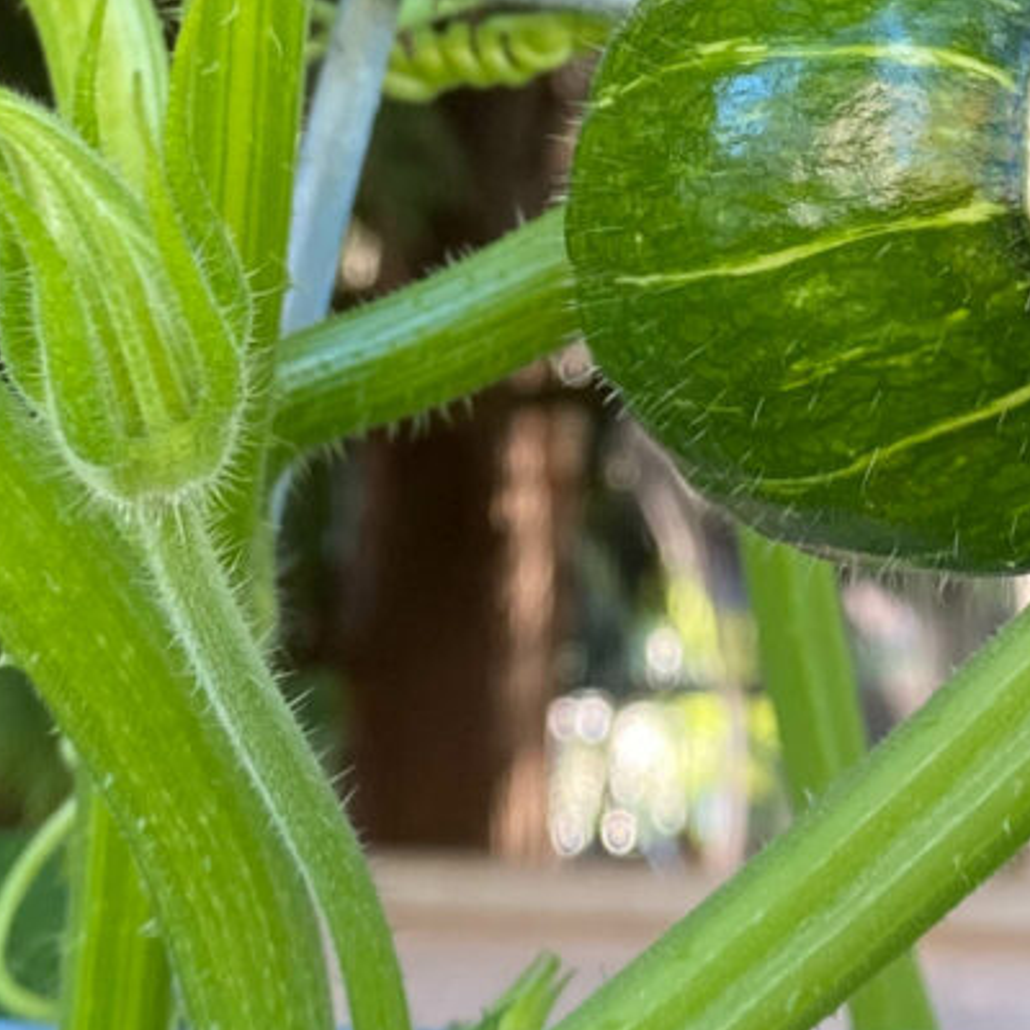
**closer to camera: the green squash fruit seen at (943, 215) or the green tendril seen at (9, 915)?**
The green squash fruit

